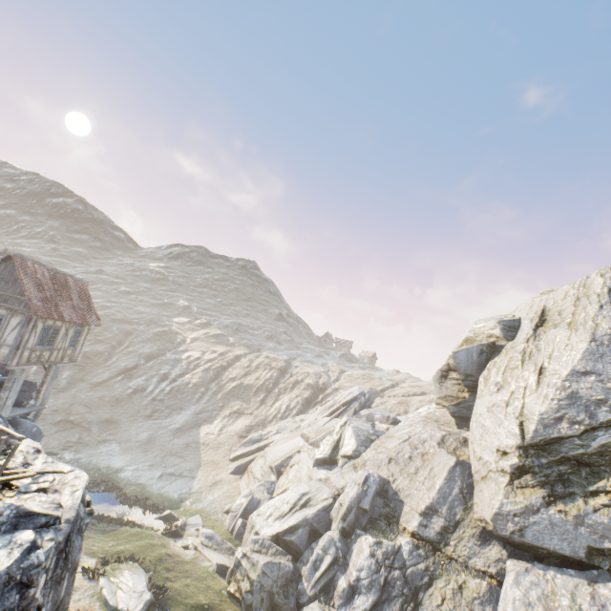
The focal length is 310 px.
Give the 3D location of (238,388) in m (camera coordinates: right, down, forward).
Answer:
(-10.42, 12.79, 47.31)

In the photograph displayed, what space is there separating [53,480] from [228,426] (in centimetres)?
3486

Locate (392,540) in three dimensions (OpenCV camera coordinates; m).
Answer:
(4.83, 13.00, 16.88)

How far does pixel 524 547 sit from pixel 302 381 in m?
40.0

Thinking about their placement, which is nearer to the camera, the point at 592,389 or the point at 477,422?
the point at 592,389

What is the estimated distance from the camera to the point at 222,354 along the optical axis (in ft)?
191

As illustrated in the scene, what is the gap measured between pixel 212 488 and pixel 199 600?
44.8 feet

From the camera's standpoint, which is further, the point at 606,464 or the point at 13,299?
the point at 13,299

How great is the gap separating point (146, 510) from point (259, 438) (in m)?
14.4

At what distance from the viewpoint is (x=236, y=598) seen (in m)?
16.2

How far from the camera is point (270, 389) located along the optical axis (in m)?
49.1

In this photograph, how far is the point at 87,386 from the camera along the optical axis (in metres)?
38.6

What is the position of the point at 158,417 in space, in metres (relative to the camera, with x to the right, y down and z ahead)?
(-18.24, 13.87, 37.78)

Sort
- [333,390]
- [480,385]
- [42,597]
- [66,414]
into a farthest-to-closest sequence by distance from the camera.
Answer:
1. [333,390]
2. [66,414]
3. [480,385]
4. [42,597]

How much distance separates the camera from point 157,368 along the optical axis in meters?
46.4

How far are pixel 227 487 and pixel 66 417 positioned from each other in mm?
19176

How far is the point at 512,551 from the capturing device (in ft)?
47.5

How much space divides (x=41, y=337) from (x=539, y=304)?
31.5 m

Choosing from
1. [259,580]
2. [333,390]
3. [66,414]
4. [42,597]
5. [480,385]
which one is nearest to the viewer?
[42,597]

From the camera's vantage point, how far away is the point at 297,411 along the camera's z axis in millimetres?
42938

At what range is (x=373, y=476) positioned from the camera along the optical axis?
2020 cm

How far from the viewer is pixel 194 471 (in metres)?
30.2

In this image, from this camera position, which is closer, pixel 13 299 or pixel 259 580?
pixel 259 580
